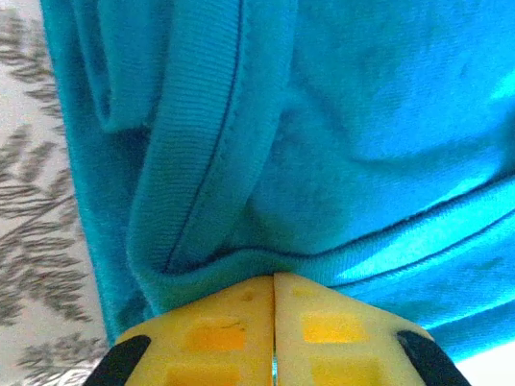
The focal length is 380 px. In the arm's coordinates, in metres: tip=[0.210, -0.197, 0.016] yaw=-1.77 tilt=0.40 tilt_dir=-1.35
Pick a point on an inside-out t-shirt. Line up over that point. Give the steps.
Inside-out t-shirt: at (387, 98)
Going straight down, the gripper lands at: (271, 290)
Offset right in the image ~ 0.027 m
Offset up in the image ~ 0.048 m
Image right, in the arm's axes = (cos(yaw), sin(yaw)) = (cos(-1.77), sin(-1.77)) = (-0.198, -0.980)
Image up, in the arm's axes = (-sin(yaw), cos(yaw)) = (0.980, -0.198)
Move = offset right * image right + offset up * image up = 0.027 * (-0.198, -0.980) + 0.048 * (0.980, -0.198) = (0.042, -0.036) m
Goal = tip + move = (0.210, -0.197) + (0.042, -0.036) = (0.252, -0.233) m
Length of the move = sqrt(0.042**2 + (-0.036)**2) = 0.055 m
Lined up already (within 0.02 m)? 0.055 >= 0.02, so no
